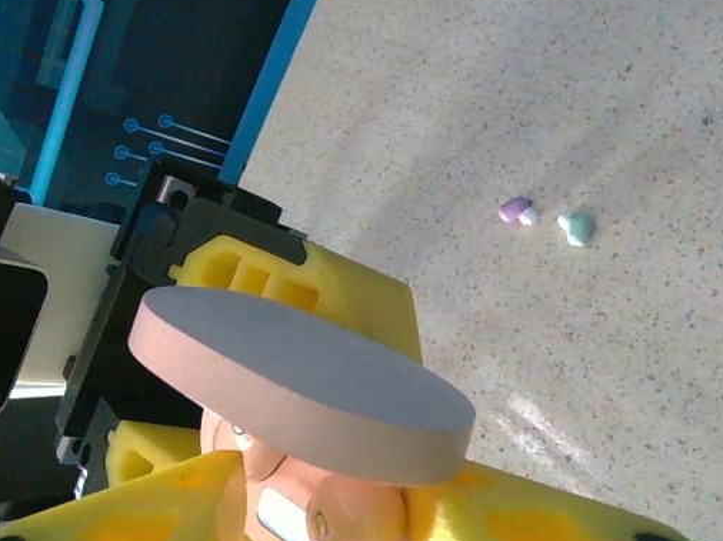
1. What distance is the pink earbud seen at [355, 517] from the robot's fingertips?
around 10 millimetres
